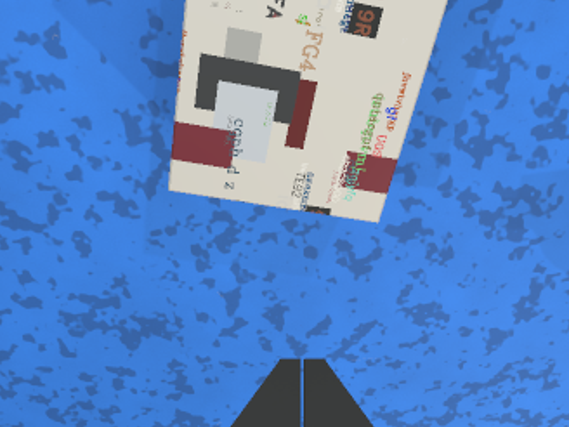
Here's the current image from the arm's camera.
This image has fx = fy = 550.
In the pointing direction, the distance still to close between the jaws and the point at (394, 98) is 9.5 cm.
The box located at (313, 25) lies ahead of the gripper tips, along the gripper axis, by 9.4 cm.
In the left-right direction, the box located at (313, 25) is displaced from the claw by 0.3 cm right.
